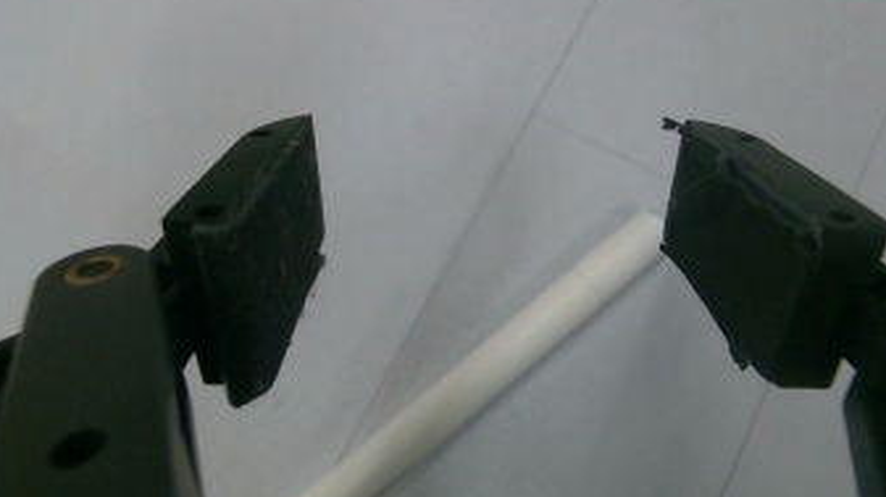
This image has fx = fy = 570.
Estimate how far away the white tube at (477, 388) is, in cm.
15.8
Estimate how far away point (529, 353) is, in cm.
15.6
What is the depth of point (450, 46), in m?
0.182
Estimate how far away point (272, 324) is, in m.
0.089
